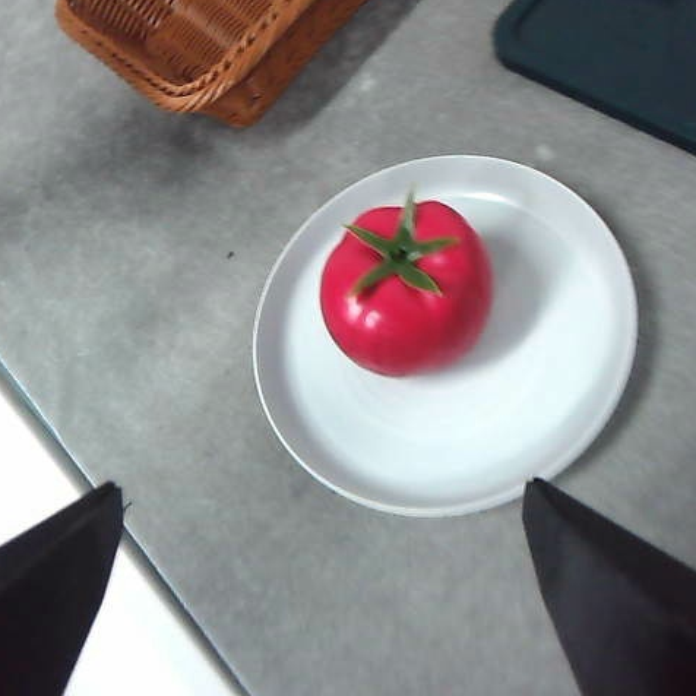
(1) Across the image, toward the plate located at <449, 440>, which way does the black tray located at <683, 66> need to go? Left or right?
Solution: left
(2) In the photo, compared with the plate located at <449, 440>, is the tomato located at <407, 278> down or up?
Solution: up
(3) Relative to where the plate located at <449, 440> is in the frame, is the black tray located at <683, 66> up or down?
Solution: up
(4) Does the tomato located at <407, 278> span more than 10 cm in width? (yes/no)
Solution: no
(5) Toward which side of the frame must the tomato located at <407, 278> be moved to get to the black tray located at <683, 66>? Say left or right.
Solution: right
